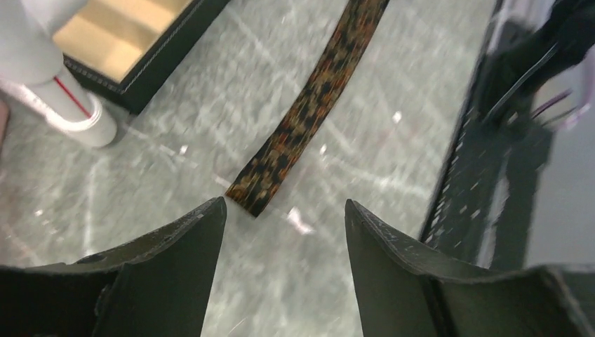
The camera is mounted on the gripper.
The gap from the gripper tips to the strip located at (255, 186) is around 4.7 inches.
